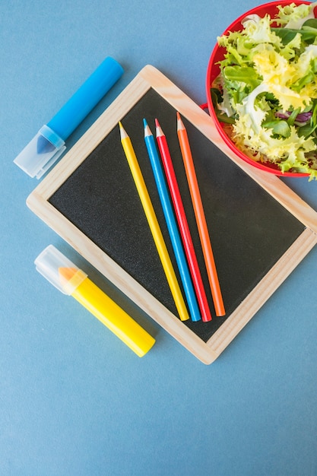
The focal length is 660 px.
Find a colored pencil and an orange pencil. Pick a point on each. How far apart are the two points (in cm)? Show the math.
Colored pencil: at (172, 223), depth ≈ 55.0 cm
Orange pencil: at (200, 217), depth ≈ 55.3 cm
Gap in the image plane ≈ 2.4 cm
Depth gap = 55.3 − 55.0 = 0.3 cm
Total distance = √(gap in the image plane² + depth gap²) = √(2.4² + 0.3²) = 2.4 cm
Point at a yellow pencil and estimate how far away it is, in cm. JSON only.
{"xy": [153, 224], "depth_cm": 55.0}
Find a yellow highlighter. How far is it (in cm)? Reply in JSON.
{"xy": [92, 298], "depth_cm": 55.3}
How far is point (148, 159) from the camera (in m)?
0.56
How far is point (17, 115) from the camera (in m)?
0.58
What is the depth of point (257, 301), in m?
0.56
